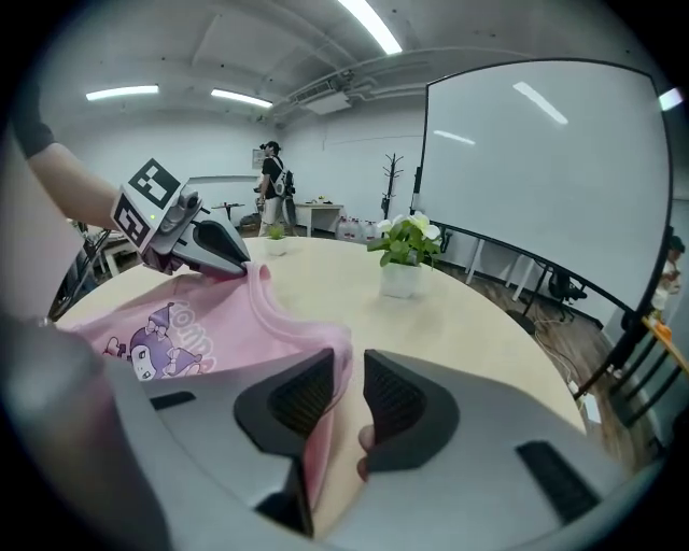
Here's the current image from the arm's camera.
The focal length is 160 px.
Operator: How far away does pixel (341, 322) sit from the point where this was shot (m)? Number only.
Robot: 0.223
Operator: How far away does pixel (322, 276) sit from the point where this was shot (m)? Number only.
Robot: 0.345
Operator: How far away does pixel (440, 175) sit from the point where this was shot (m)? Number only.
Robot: 0.733
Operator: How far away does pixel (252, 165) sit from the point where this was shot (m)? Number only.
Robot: 3.502
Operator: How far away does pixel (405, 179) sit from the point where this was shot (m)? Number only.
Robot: 2.434
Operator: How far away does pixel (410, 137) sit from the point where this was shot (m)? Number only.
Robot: 2.134
